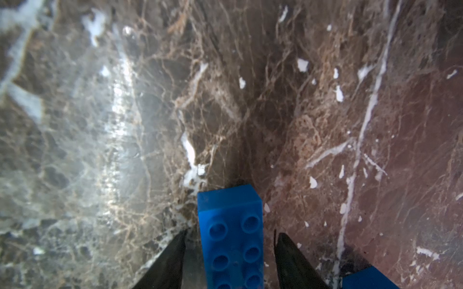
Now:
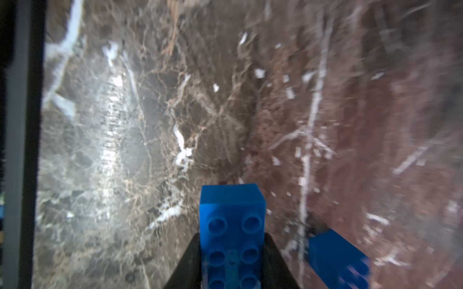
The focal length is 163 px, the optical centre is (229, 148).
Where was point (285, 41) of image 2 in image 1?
[339, 22]
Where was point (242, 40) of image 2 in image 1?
[281, 16]
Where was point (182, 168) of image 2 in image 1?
[191, 191]
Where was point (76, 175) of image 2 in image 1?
[46, 199]
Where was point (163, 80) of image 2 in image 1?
[169, 69]
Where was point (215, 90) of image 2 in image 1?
[241, 87]
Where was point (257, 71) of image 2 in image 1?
[298, 61]
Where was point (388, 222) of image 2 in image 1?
[438, 257]
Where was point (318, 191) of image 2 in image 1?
[360, 219]
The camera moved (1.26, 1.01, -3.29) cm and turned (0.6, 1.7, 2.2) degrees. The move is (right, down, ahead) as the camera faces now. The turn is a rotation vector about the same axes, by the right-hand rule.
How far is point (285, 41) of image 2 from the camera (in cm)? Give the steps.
Match in image 1: (339, 22)
Lens distortion: small, but non-square pixels can throw off triangulation
Depth by eye: about 12.6 cm
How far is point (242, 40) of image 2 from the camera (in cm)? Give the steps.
Match in image 1: (281, 16)
Lens distortion: small, but non-square pixels can throw off triangulation
Depth by eye: about 11.7 cm
